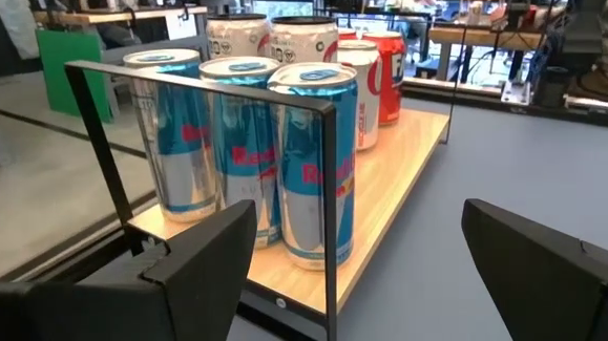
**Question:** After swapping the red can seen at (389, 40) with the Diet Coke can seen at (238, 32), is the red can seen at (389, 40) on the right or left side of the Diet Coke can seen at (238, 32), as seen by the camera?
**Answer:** left

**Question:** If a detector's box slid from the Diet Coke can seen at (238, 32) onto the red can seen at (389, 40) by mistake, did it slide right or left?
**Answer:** right

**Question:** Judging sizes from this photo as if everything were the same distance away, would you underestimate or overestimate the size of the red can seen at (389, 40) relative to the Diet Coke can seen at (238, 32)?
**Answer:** underestimate

